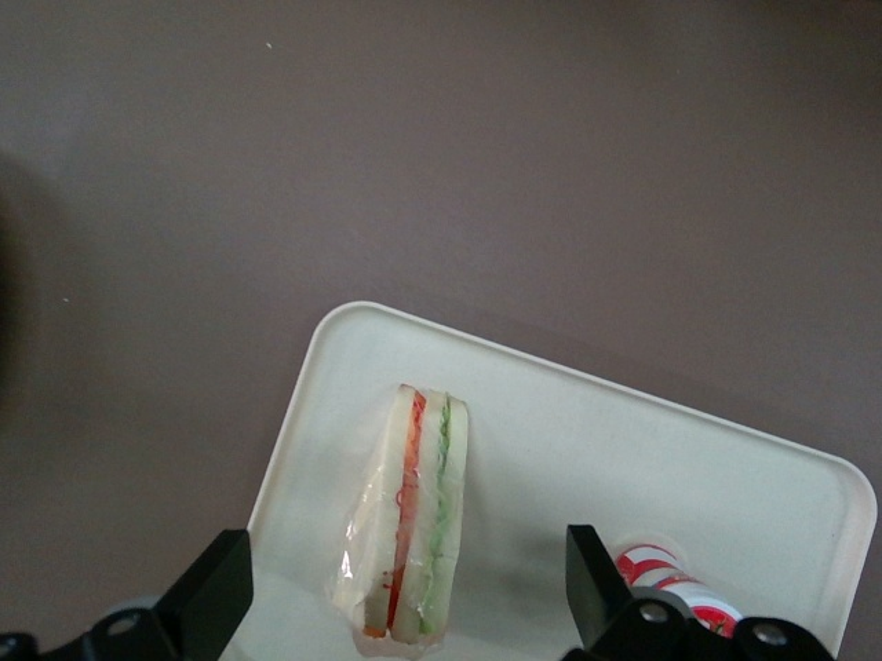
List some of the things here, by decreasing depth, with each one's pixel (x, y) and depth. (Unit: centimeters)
- white plastic tray: [779, 528], 34.6 cm
- red and white bottle: [647, 565], 31.3 cm
- wrapped sandwich: [393, 583], 26.2 cm

